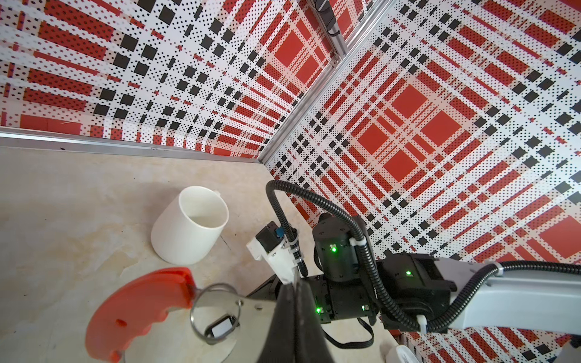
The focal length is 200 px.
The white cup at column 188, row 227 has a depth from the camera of 28.3 centimetres.
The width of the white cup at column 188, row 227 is 8.5 centimetres.
